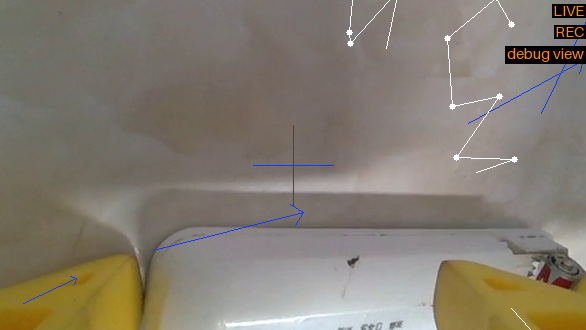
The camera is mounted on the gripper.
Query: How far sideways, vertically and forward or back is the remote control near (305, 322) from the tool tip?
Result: 0.3cm right, then 0.7cm down, then 0.4cm back.
